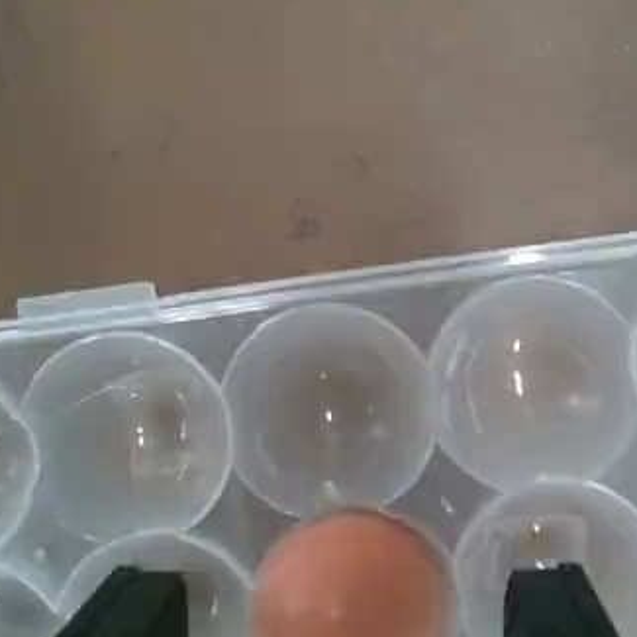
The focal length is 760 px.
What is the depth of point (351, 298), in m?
0.17
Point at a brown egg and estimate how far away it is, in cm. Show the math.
Position in the image: (351, 598)
Endpoints: (255, 613), (447, 613)
Size in the image = 447 - 255 = 192 px
Actual size ~ 4.4 cm
Distance from the camera = focal length * actual size / size in the image = 760 * 4.4 / 192 = 17.4 cm
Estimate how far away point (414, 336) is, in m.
0.17
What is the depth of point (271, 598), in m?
0.16
